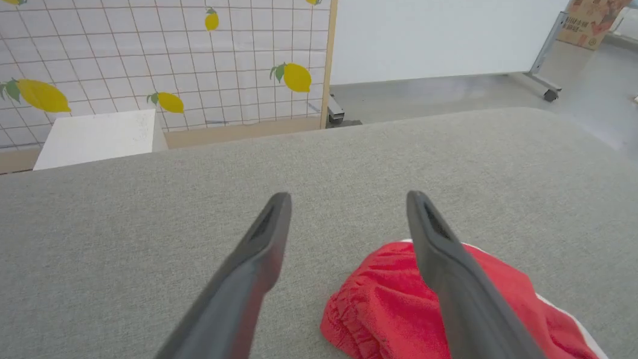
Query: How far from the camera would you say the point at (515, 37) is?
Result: 117.9 centimetres
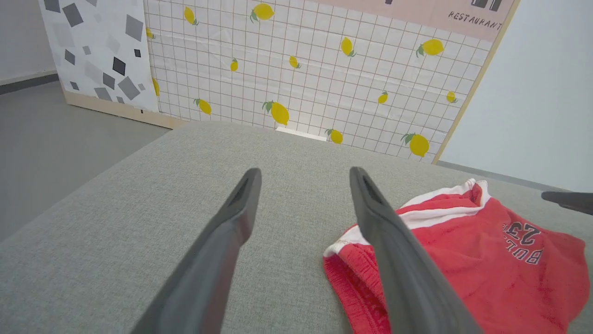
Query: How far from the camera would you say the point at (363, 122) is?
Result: 90.9 centimetres
